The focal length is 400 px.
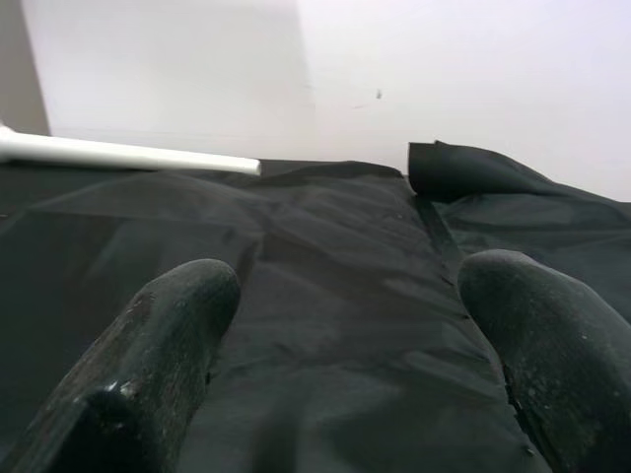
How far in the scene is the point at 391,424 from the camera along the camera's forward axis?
0.165 metres

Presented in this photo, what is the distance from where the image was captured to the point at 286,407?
0.171m

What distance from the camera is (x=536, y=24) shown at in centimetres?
51.3

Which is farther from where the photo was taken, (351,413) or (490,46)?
(490,46)

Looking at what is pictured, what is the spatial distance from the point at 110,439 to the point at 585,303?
0.079m

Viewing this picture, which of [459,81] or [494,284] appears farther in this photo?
[459,81]

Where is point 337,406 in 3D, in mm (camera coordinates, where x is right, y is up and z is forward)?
(9, -76, 174)

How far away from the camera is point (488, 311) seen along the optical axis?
9.0 cm

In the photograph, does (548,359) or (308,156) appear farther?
(308,156)

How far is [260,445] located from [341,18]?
536 millimetres

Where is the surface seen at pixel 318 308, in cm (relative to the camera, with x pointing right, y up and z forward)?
(0.1, -4.7, 24.6)

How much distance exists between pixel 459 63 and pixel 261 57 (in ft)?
0.893

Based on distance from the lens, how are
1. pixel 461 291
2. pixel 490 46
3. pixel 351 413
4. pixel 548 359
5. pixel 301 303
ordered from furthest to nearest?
pixel 490 46 → pixel 301 303 → pixel 351 413 → pixel 461 291 → pixel 548 359

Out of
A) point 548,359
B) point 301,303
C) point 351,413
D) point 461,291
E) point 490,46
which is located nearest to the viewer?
point 548,359

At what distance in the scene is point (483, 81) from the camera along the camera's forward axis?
21.22 inches

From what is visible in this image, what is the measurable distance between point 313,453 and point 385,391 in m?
0.049

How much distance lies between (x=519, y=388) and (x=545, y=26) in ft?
1.917

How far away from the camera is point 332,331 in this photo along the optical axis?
0.744 ft

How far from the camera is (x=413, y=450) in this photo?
0.153 meters

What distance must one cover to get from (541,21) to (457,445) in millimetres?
554

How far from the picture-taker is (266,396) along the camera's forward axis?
0.578 ft

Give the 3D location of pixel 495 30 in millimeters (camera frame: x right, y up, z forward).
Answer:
(234, 264, 520)

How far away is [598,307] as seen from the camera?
0.067m
